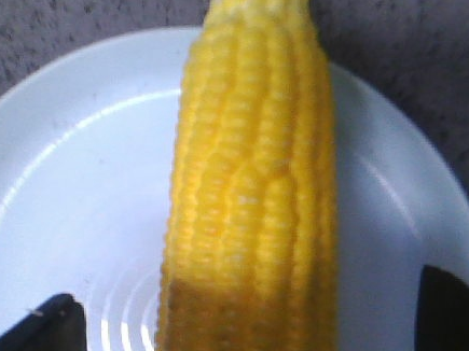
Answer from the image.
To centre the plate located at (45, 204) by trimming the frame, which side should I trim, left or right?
right
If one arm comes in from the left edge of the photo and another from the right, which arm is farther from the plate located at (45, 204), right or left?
right
